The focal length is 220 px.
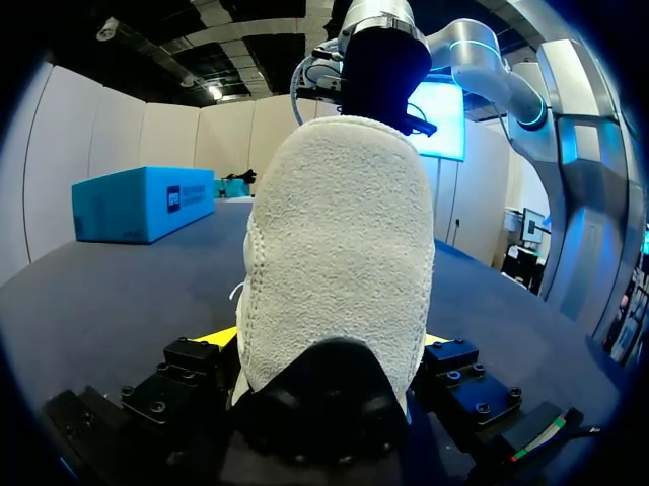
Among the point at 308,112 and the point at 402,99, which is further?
the point at 308,112

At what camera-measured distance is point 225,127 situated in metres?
2.15

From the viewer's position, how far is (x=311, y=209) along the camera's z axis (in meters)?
0.06

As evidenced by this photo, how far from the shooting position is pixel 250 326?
0.199ft

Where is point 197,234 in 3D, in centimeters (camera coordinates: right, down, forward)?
(-25.4, -2.8, 38.3)

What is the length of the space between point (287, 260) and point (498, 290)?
32.6cm

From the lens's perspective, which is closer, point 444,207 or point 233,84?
point 444,207

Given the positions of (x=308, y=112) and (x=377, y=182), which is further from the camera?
(x=308, y=112)

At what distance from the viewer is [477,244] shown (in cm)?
216.2

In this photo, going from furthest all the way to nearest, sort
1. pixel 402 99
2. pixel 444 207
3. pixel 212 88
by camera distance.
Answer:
1. pixel 212 88
2. pixel 444 207
3. pixel 402 99

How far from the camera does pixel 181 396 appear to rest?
0.04 metres

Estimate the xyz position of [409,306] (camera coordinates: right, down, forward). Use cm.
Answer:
(2.6, 1.8, 6.0)

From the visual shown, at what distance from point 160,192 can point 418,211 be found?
43.6 centimetres

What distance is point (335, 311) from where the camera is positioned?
0.06m

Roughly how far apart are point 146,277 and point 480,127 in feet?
10.04

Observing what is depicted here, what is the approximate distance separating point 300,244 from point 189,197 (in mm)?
516

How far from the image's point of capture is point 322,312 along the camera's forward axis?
0.06 metres

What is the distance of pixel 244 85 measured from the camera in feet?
11.79

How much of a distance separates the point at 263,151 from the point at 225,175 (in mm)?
567

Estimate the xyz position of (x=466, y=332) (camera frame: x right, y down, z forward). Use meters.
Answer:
(0.132, 0.077, 0.152)

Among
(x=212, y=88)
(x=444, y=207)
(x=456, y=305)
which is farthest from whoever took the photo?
(x=212, y=88)

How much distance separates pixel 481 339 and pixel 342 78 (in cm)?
26.4

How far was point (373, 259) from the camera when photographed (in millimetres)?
60
